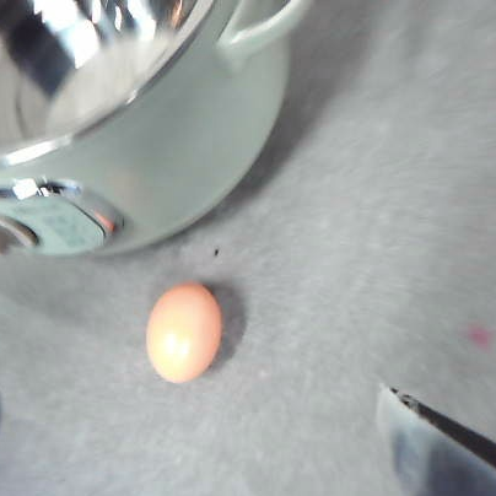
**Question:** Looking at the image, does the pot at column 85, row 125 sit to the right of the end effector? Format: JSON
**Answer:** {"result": false}

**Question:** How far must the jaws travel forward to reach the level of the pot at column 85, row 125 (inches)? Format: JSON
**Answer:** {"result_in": 5.5}

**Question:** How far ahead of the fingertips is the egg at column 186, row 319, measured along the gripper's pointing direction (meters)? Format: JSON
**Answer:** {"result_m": 0.169}

